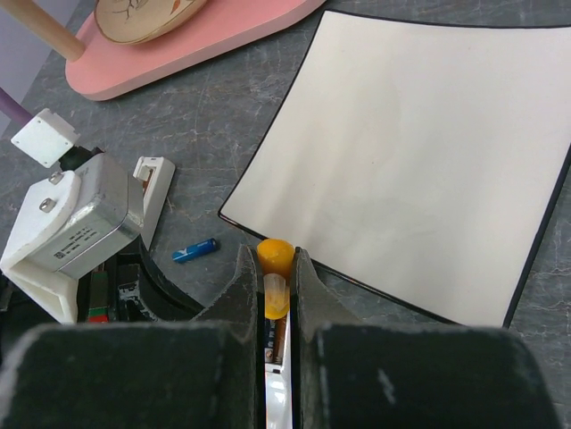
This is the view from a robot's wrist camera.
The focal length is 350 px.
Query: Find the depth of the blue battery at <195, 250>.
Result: ~0.303 m
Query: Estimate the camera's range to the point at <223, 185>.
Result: ~0.327 m
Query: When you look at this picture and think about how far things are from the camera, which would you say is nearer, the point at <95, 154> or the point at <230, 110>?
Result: the point at <95, 154>
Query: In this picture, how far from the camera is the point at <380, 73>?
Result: ~0.287 m
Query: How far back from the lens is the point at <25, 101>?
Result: ~0.541 m
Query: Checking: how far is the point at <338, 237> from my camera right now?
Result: ~0.255 m
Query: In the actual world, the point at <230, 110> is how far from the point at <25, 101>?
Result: ~0.403 m
